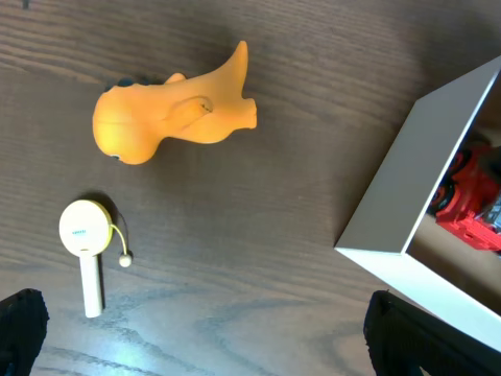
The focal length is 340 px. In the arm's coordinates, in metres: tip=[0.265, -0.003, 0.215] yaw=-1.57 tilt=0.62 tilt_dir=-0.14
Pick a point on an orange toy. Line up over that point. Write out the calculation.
Orange toy: at (194, 109)
Where the gripper would land: (175, 261)
Error right in the picture ~ 0.010 m
Error up in the picture ~ 0.118 m
Picture right, in the arm's axes = (cos(yaw), sin(yaw)) = (cos(-1.57), sin(-1.57)) = (0.001, -1.000)
Picture up, in the arm's axes = (-sin(yaw), cos(yaw)) = (1.000, 0.001)
Move = error right * picture right + error up * picture up = 0.010 * (0.001, -1.000) + 0.118 * (1.000, 0.001) = (0.118, -0.010) m
Goal = tip + move = (0.265, -0.003) + (0.118, -0.010) = (0.383, -0.013) m
Distance to move = sqrt(0.118**2 + (-0.010)**2) = 0.118 m
Already lined up (within 0.02 m)? 0.118 >= 0.02, so no
